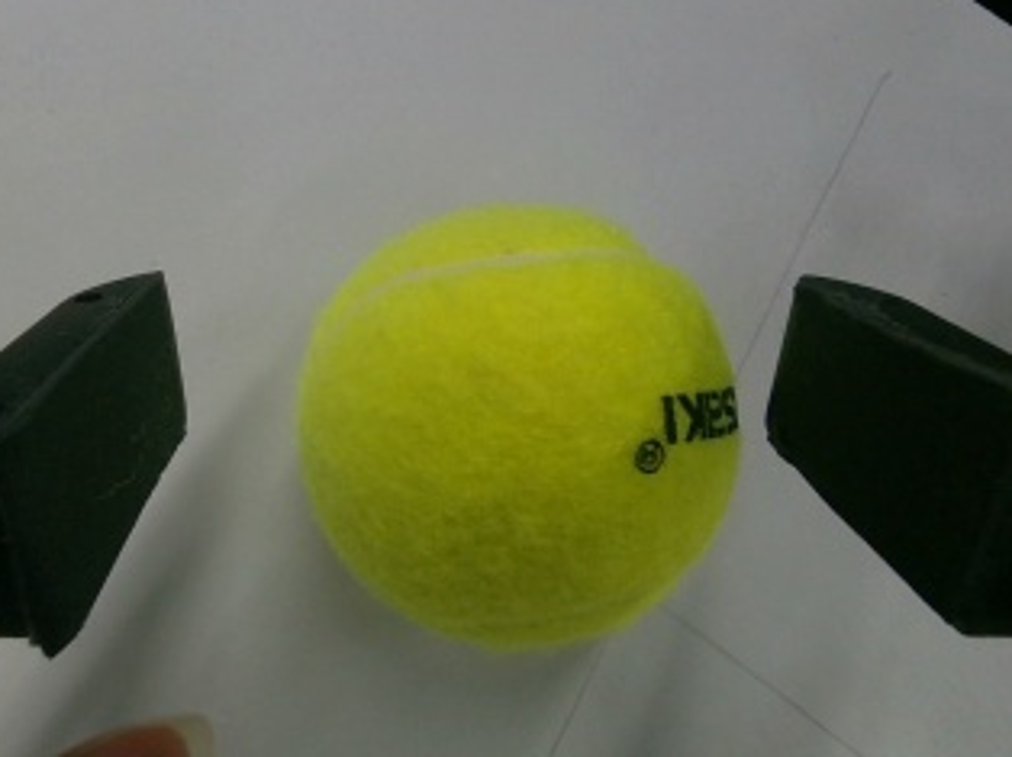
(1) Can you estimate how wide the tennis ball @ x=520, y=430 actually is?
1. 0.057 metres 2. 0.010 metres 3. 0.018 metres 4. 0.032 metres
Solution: 1
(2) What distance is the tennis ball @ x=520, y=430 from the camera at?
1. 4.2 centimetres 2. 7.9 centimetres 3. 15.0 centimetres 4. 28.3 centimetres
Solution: 2
